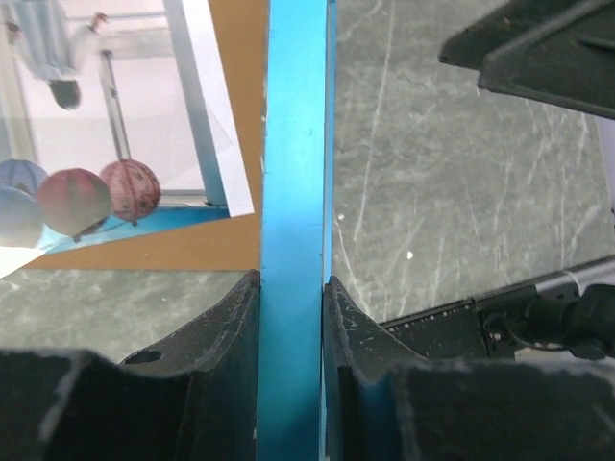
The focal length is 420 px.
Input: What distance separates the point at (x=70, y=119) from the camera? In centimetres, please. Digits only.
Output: 38.6
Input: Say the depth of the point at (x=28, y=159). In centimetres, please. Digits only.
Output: 37.1
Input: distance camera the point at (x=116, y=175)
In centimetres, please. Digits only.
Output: 39.8
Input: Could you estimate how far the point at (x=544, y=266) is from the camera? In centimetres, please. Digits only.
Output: 61.9
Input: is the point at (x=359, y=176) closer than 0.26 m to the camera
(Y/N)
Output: N.
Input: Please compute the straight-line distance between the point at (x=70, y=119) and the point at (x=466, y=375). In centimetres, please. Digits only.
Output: 43.8
